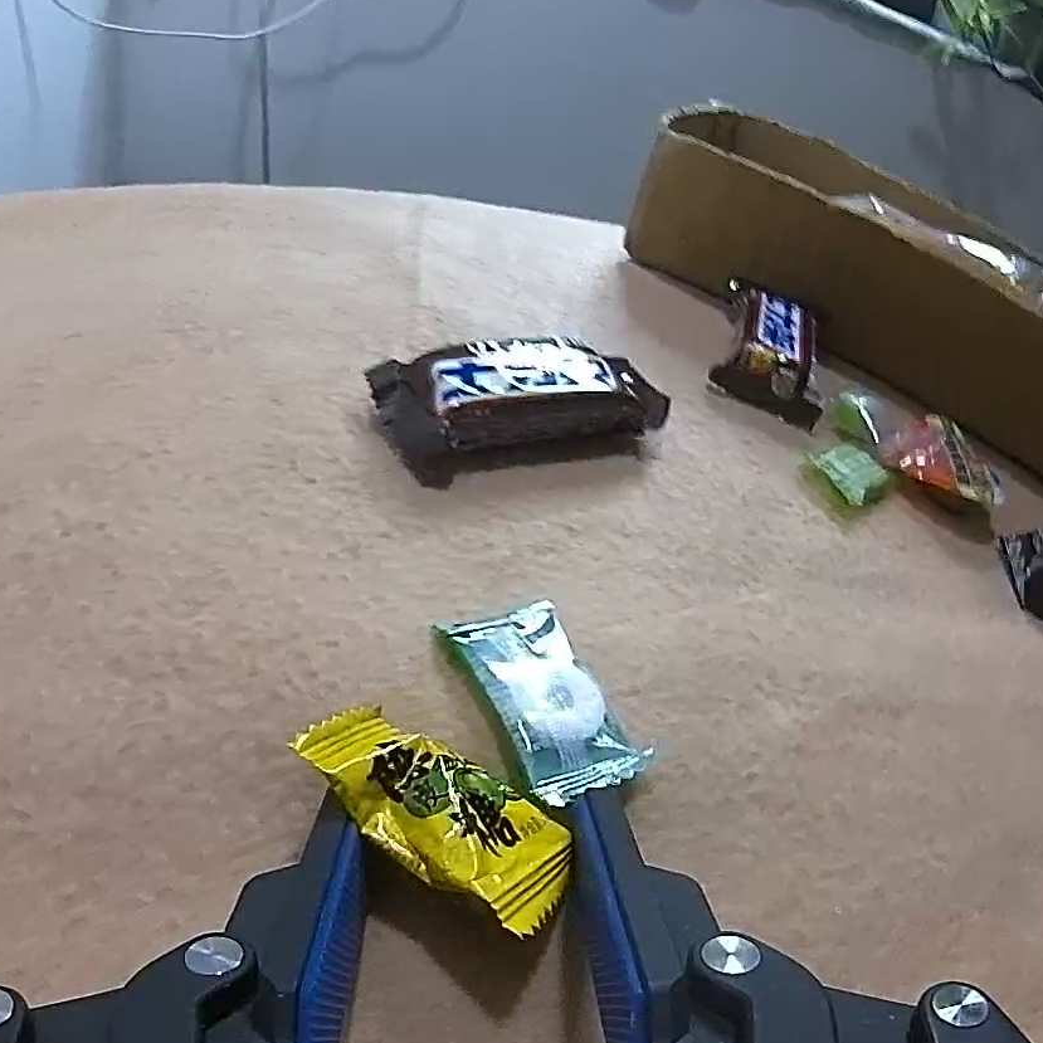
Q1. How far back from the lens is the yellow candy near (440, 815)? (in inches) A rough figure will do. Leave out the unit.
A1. 4

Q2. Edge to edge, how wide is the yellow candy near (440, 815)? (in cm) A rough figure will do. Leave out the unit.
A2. 2

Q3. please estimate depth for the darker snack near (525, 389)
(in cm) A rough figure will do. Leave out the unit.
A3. 19

